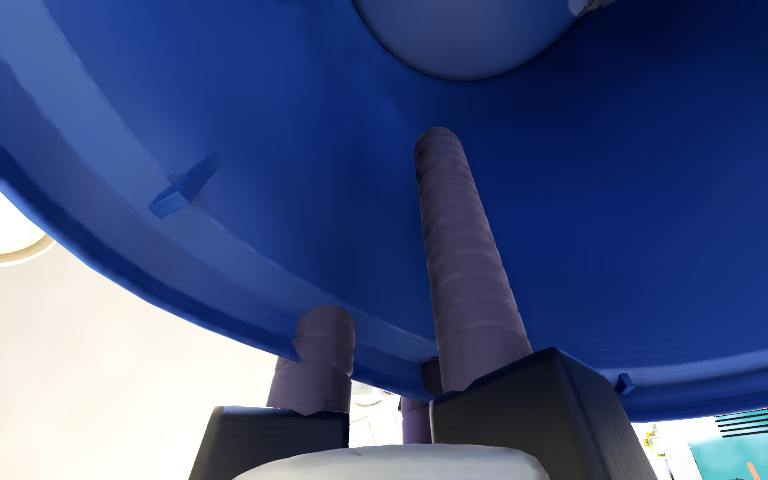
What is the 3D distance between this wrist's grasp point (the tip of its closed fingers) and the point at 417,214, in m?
0.018

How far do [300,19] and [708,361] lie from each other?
186 mm

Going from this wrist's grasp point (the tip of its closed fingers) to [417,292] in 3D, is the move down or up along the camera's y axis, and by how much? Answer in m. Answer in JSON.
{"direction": "down", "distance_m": 0.041}

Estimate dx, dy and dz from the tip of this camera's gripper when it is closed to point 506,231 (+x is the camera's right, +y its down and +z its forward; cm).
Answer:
(4.9, 2.1, 1.3)

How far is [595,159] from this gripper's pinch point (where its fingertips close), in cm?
12.3

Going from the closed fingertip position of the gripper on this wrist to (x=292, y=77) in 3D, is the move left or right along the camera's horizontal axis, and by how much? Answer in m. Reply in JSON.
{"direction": "left", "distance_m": 0.034}

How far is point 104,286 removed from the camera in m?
1.299

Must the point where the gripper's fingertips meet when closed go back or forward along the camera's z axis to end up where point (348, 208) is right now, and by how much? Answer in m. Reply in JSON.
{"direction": "back", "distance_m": 0.037}

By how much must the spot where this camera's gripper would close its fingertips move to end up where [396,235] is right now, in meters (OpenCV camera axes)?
(-0.001, 0.023, -0.025)

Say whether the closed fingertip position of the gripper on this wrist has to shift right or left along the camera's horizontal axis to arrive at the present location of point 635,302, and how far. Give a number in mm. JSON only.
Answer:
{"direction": "right", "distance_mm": 89}

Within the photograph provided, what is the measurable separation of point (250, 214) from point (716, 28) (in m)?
0.254

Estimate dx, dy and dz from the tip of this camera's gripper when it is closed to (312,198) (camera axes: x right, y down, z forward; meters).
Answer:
(-0.024, 0.014, -0.050)

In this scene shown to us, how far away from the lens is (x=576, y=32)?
260 mm

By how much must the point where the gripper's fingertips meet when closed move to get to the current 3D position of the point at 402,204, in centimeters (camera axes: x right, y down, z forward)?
(0.1, 1.1, -0.9)

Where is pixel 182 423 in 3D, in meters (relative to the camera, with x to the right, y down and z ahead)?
(-0.733, 0.667, 1.242)

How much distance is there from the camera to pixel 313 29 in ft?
0.467

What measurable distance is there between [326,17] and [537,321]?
167 mm

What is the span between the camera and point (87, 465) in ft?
3.423

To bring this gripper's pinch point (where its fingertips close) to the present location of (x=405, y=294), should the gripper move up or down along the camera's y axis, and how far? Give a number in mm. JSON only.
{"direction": "down", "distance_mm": 41}

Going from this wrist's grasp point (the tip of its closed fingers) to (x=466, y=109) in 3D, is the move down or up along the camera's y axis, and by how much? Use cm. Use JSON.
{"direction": "up", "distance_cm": 6.9}
